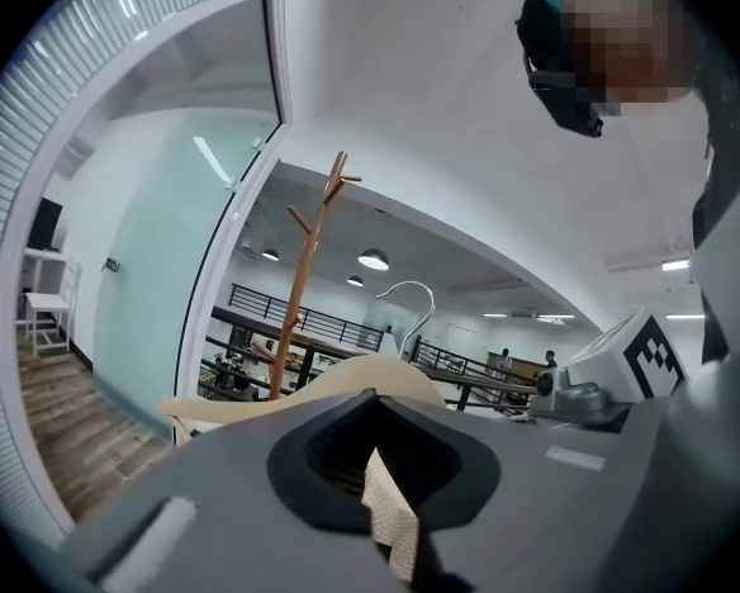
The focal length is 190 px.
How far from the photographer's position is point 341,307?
23.862ft

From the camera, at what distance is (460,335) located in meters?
7.607

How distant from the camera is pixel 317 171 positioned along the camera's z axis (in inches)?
51.71

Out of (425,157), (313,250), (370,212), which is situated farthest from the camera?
(370,212)

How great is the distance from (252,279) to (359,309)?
167.16 inches

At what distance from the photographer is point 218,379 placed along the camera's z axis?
16.795 ft

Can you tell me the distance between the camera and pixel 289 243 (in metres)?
6.608

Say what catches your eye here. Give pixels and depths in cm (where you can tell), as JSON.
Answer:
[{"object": "glass door", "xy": [160, 271]}, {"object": "wooden floor", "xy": [65, 441]}, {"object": "coat rack", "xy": [299, 283], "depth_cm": 54.3}]

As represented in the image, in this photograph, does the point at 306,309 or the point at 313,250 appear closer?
the point at 313,250

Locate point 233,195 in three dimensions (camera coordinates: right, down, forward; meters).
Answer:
(-0.846, -0.629, 0.977)

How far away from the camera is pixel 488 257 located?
176.1 cm

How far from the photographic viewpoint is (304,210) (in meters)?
4.824

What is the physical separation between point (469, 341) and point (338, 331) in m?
5.576

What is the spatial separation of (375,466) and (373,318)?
695.8cm

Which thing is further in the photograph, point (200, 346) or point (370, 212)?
point (370, 212)

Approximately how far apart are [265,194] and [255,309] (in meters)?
4.276

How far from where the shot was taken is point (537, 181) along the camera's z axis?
5.650 ft

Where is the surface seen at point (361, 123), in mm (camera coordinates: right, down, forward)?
(-86, -1628, 1453)
